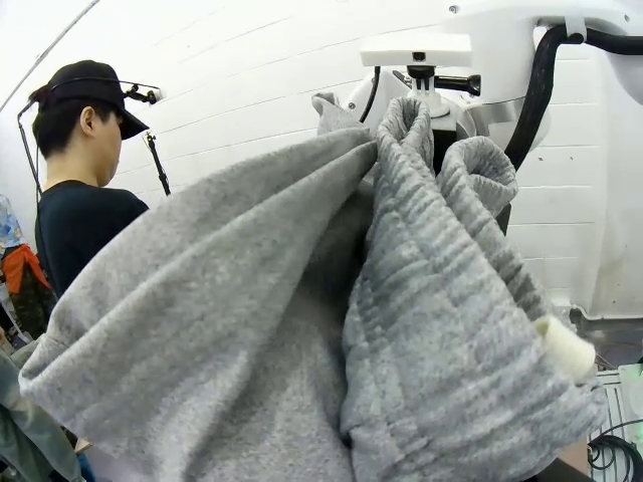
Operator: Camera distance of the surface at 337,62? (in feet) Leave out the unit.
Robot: 3.9
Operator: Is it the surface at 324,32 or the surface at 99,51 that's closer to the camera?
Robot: surface at 324,32
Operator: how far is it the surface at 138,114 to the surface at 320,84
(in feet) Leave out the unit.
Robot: 3.4
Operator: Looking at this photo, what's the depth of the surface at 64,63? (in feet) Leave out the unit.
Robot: 5.3
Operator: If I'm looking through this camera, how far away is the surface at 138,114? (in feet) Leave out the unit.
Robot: 5.4
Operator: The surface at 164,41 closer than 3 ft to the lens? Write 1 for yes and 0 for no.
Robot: 0
